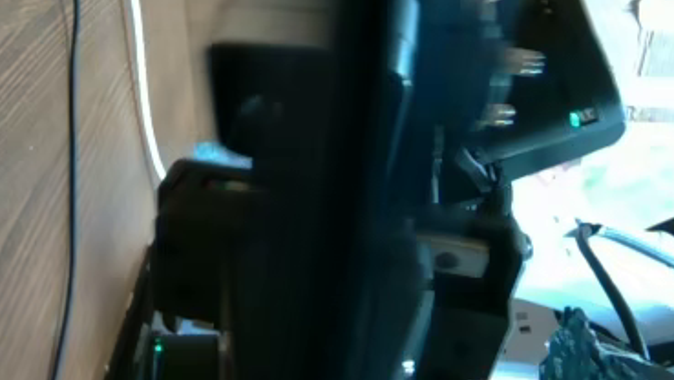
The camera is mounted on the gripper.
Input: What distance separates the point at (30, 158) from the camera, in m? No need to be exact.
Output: It's roughly 0.33 m from the lens.
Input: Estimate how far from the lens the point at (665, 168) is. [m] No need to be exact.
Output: It's 1.18 m away.
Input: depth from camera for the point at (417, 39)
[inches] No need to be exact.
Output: 5 in.
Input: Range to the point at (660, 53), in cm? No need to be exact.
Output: I'd estimate 106 cm.
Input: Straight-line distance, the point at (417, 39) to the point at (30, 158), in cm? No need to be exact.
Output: Best guess: 29 cm.
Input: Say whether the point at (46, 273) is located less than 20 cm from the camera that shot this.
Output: No.
